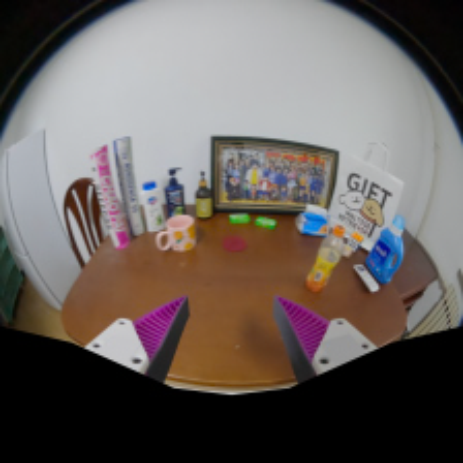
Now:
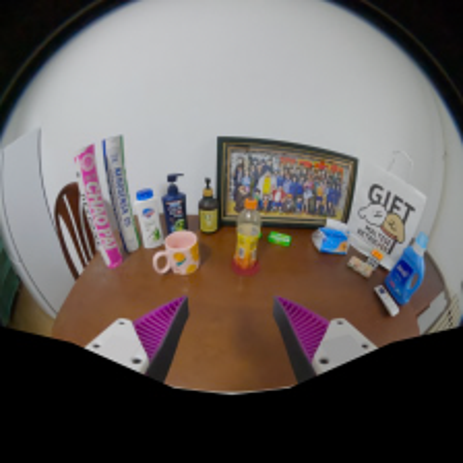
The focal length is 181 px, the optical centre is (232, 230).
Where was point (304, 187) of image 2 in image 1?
[288, 177]
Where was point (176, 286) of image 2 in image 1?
[176, 261]
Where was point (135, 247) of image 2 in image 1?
[140, 231]
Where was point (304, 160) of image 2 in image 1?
[288, 154]
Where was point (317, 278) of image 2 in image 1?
[297, 254]
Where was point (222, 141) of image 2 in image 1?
[214, 140]
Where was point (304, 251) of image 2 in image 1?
[289, 233]
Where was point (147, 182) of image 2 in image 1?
[151, 174]
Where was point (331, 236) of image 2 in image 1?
[312, 220]
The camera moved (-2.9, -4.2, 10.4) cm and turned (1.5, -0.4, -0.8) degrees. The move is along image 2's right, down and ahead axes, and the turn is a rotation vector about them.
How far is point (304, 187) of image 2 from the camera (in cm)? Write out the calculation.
Same point in image 1: (288, 177)
Lens distortion: too large to triangulate
Depth ≈ 68.5 cm
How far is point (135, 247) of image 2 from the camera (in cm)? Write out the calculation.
Same point in image 1: (140, 231)
Lens distortion: too large to triangulate
Depth ≈ 57.4 cm
